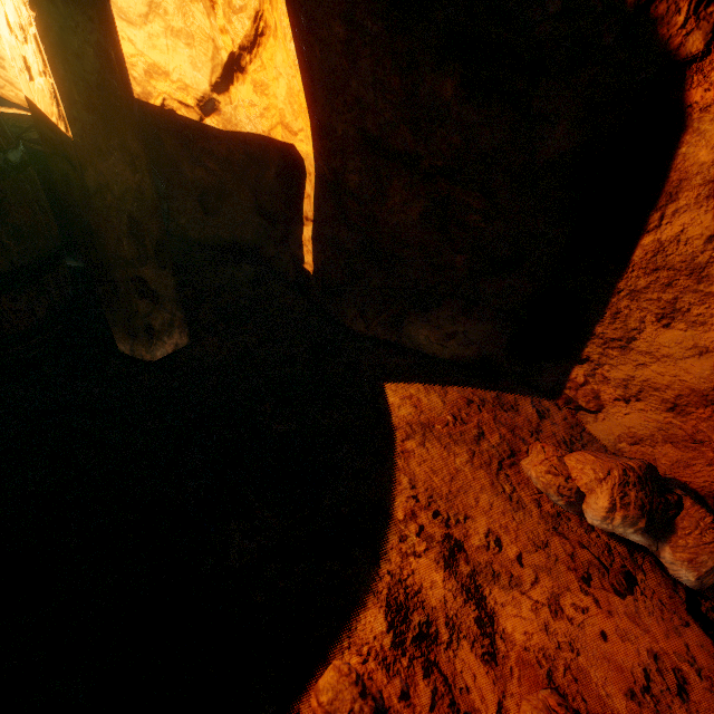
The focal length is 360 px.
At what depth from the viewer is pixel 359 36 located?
1.13m

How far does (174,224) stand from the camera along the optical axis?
244cm

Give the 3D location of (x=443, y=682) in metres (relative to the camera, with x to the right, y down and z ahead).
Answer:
(0.21, 0.79, 0.87)

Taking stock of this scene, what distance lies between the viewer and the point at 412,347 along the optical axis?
181cm

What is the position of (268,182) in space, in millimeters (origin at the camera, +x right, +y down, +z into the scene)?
(-491, -967, 1977)

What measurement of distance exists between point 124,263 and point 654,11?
172 cm

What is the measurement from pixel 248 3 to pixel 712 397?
2.24 m

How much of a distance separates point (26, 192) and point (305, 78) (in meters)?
1.09

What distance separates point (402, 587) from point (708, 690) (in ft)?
2.69

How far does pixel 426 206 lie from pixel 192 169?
1588 millimetres

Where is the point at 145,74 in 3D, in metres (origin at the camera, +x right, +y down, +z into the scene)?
(-1.09, -1.45, 1.83)

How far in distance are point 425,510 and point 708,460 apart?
988mm

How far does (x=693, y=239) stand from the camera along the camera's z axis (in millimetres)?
1064

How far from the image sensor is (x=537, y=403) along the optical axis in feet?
5.41

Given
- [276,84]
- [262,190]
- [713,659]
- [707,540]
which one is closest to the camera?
[713,659]

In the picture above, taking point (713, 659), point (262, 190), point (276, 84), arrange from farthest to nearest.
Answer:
1. point (262, 190)
2. point (276, 84)
3. point (713, 659)

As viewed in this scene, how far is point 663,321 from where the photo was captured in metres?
1.19

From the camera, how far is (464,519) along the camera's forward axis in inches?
47.6

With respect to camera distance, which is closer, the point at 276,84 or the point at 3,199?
the point at 3,199

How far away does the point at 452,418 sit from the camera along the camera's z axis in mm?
1505

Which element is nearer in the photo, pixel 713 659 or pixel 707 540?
pixel 713 659

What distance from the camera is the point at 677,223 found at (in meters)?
1.08
